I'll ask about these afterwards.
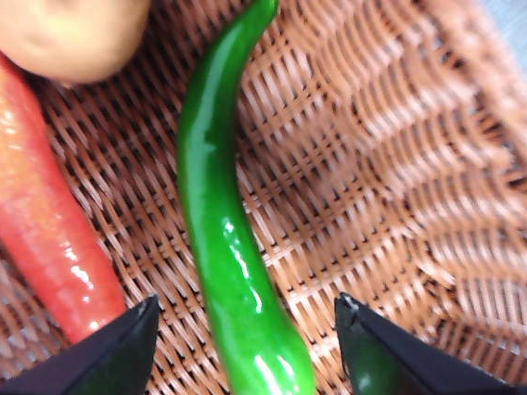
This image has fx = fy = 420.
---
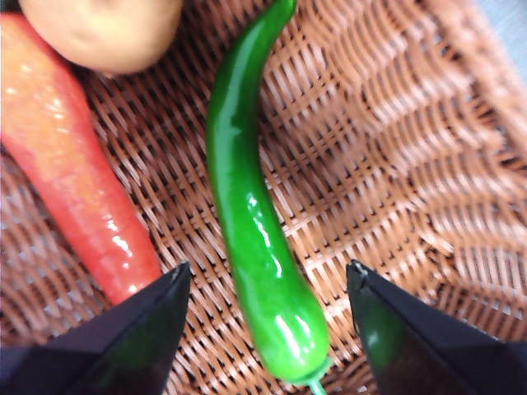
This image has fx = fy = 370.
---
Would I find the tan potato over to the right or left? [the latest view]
Left

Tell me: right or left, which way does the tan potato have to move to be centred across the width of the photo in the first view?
Right

